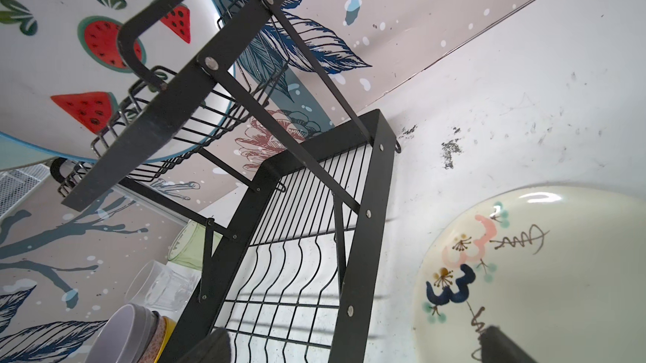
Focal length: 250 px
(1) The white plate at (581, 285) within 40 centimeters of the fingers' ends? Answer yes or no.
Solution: yes
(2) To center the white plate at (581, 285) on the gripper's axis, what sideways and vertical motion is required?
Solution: 16.3 centimeters right; 4.7 centimeters down
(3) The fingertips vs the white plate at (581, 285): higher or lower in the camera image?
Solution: lower
